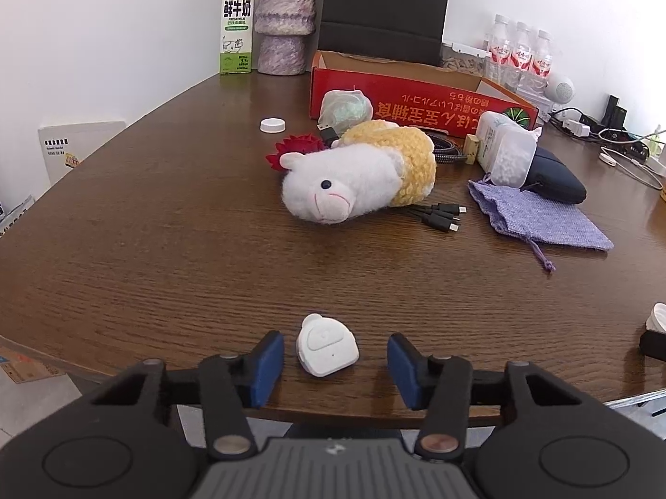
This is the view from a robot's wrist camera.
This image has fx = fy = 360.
[INFO] estimated width of the small white rounded plastic gadget at x=328, y=352: 0.03m
[INFO] sensor-to-small white rounded plastic gadget at x=328, y=352 distance: 0.16m
